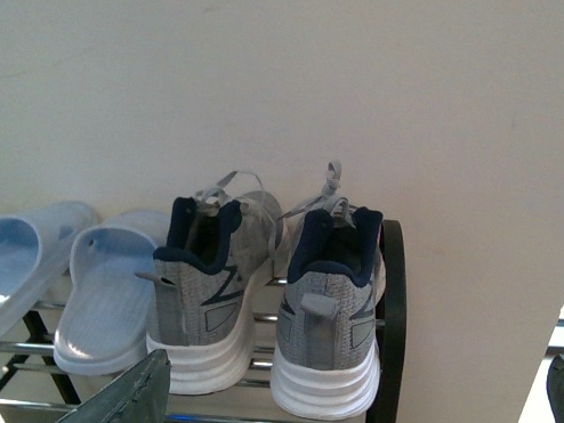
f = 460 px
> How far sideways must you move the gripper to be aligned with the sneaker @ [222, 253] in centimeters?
8.0 centimeters to the left
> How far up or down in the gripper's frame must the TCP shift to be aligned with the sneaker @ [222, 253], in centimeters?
8.6 centimeters down
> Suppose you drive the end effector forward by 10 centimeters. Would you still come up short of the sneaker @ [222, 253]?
yes
